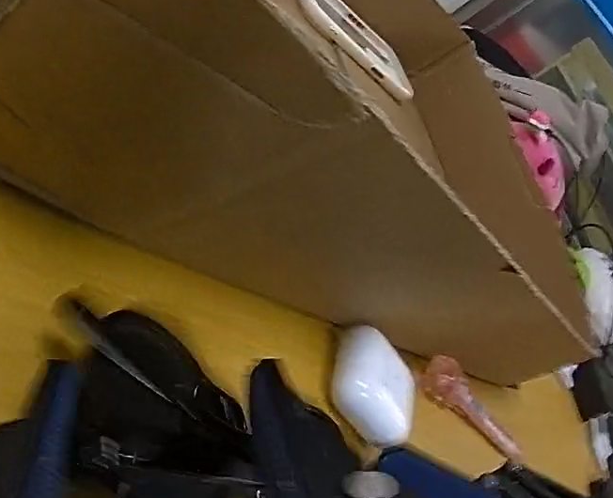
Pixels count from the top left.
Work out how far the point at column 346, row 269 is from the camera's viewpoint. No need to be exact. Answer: 182 millimetres
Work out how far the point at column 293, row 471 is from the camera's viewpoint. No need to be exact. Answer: 87 millimetres
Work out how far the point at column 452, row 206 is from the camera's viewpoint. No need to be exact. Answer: 147 millimetres
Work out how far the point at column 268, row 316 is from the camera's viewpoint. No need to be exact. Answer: 207 millimetres
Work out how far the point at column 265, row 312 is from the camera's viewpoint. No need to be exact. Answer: 207 millimetres
